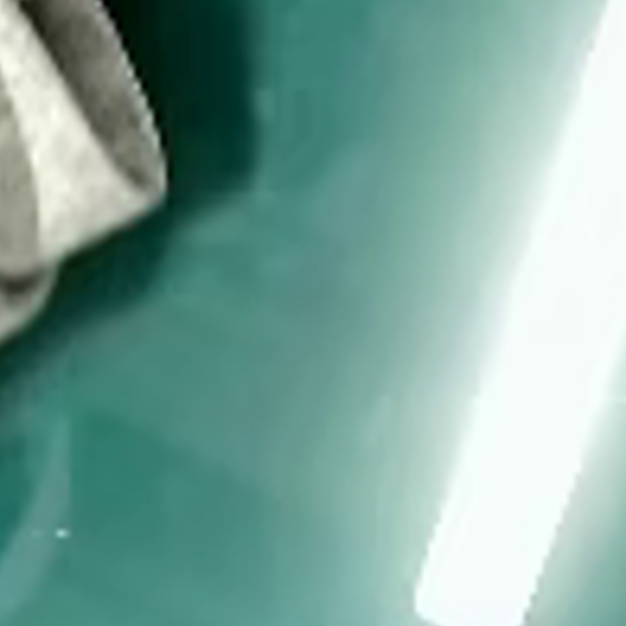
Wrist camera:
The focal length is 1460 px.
The estimated depth of point x=207, y=111 from the camera is 27 centimetres.
By my estimate, point x=475, y=92 is 24 centimetres from the camera.
Point x=412, y=309 lies at roughly 25 centimetres from the camera.
The estimated depth of point x=124, y=41 from the camera is 27 centimetres.
Seen from the camera, point x=488, y=488 lies at a depth of 25 centimetres.
Of the pair point x=35, y=418 and point x=546, y=443, the one farther out is point x=35, y=418.
